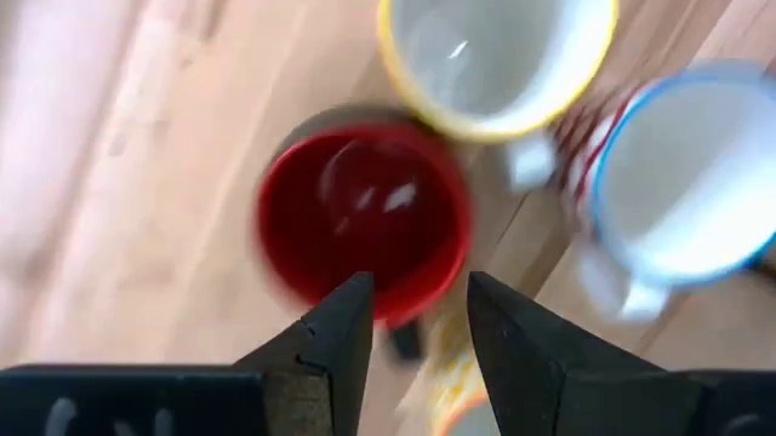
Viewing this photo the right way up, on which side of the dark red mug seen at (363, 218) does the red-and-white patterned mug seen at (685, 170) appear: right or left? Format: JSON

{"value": "right"}

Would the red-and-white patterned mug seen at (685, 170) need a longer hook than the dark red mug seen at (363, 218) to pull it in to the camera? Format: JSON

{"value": "no"}

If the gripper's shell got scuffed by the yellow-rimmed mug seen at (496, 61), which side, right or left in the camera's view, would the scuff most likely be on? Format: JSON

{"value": "right"}

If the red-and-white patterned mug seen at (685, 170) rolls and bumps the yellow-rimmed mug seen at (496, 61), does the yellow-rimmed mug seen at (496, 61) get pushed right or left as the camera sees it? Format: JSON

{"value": "left"}

